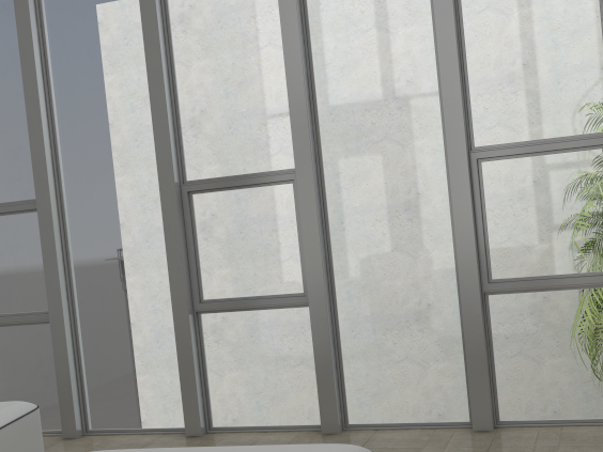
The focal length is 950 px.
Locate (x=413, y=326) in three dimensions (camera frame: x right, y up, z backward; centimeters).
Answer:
(67, -60, -566)

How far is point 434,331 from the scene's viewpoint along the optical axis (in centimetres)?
563

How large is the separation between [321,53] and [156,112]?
3.62 feet

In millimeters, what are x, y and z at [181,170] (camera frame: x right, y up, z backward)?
(-769, 355, -6050)

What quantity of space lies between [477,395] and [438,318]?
498mm

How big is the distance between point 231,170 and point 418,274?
134cm

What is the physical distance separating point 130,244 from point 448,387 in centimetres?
224

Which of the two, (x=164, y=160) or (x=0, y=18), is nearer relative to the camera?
(x=164, y=160)

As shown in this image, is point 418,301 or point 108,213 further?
point 108,213

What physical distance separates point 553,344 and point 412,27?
2.00 meters

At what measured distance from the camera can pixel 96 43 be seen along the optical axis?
621 cm

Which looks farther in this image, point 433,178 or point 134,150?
point 134,150

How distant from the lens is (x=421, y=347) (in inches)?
223

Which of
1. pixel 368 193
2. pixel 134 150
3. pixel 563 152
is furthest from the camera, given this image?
pixel 134 150

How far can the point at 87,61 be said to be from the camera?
246 inches

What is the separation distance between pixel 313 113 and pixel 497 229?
129 cm

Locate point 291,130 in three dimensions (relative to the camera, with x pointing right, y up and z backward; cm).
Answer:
(-6, 57, -572)

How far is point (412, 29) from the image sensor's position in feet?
18.3

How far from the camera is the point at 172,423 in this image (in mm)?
6179

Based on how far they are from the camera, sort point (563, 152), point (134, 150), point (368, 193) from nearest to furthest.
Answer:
point (563, 152) → point (368, 193) → point (134, 150)

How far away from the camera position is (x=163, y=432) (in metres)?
6.17

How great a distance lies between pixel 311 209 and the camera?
5.70m

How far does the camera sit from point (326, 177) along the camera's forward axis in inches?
228
